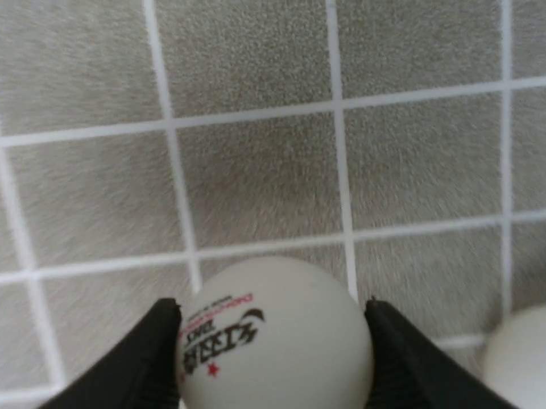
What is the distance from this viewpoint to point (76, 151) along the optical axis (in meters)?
0.148

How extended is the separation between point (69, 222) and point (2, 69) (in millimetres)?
46

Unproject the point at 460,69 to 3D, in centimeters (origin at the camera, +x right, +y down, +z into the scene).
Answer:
(5.5, -3.9, 15.2)

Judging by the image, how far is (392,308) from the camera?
109 millimetres

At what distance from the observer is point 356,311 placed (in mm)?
103

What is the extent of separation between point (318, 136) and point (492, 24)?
5.9cm

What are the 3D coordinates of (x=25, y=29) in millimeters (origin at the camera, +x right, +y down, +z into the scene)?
(-68, -48, 140)

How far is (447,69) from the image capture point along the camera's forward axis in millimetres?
152

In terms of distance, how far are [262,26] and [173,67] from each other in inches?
1.08

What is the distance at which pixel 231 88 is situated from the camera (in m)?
0.148

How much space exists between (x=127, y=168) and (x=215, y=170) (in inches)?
1.02

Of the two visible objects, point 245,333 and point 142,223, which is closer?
point 245,333

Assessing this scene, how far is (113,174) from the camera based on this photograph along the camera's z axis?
150 millimetres

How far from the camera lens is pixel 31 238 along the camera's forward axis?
15.2 centimetres

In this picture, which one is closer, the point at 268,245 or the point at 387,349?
the point at 387,349

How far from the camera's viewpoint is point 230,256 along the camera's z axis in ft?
0.519

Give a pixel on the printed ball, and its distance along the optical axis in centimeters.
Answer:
(275,341), 8.9 centimeters
